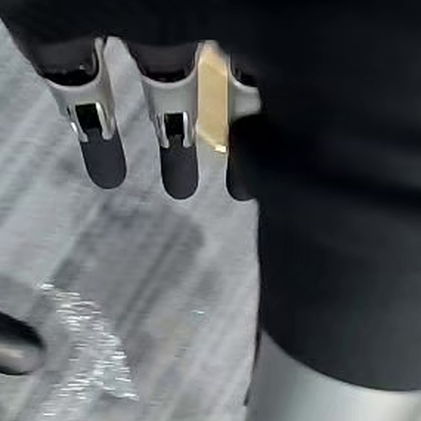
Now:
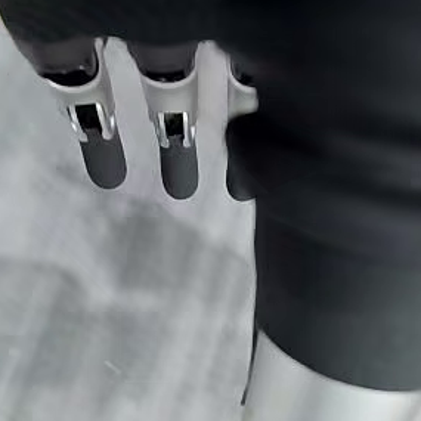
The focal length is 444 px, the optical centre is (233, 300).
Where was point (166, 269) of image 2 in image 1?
hidden
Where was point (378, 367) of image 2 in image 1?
on the gripper
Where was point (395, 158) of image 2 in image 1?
on the gripper
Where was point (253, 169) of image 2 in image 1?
on the gripper
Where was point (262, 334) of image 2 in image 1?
on the gripper
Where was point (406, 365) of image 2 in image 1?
on the gripper
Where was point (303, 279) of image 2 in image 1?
on the gripper
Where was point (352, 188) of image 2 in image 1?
on the gripper
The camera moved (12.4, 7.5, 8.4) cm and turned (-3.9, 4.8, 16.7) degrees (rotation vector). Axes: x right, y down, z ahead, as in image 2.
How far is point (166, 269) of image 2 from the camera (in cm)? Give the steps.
Match in image 1: hidden, so can't triangulate
Depth by eye ≈ 61.6 cm
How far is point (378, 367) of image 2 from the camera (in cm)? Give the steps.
Match in image 1: it moves with the camera, so can't triangulate
Depth by eye ≈ 7.1 cm
